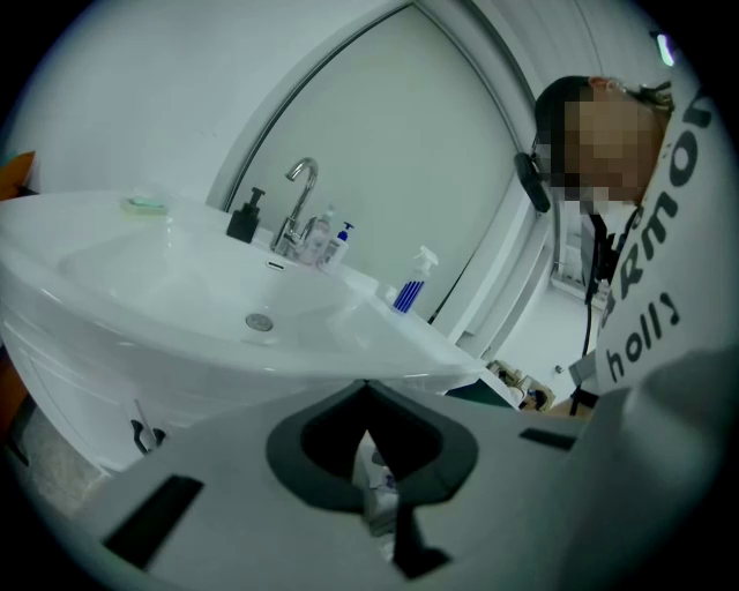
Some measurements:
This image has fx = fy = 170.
Query: Does the spot at pixel column 359, row 331 lie beyond 40 inches of the camera?
Result: no
Query: Point to a black pump dispenser.
Result: column 244, row 216
Query: Locate a blue-striped spray bottle with one point.
Result: column 412, row 283
